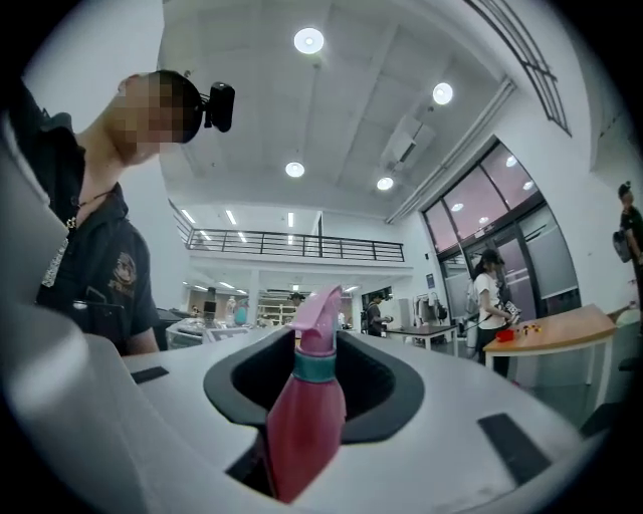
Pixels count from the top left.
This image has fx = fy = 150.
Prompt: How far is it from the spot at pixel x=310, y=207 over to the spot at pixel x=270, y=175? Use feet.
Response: 4.7 ft.

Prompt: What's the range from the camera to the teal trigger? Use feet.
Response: I don't see any teal trigger in this image.

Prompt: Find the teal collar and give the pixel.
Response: x=313, y=366

